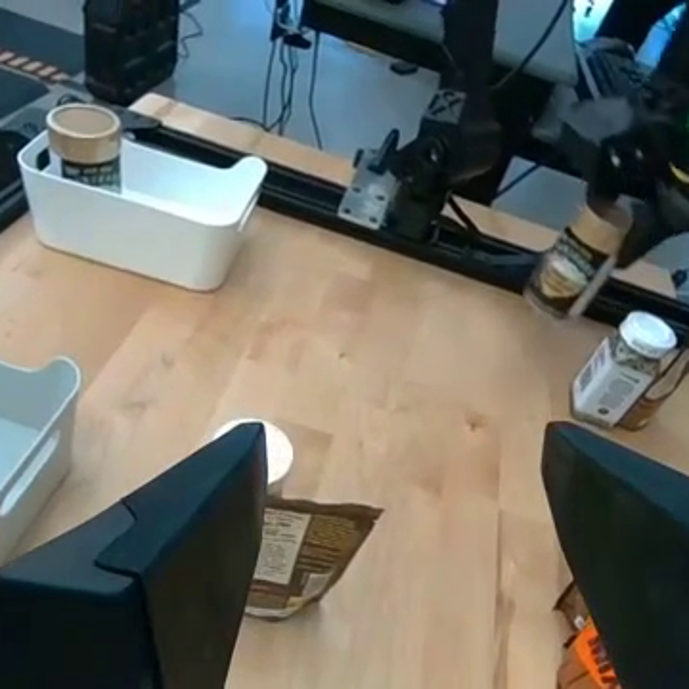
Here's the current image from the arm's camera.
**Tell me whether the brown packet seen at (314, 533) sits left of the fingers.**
yes

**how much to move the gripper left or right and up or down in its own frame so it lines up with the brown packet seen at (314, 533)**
left 2.6 cm / down 14.4 cm

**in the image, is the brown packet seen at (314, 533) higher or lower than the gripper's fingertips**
lower

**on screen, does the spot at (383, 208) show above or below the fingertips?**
above

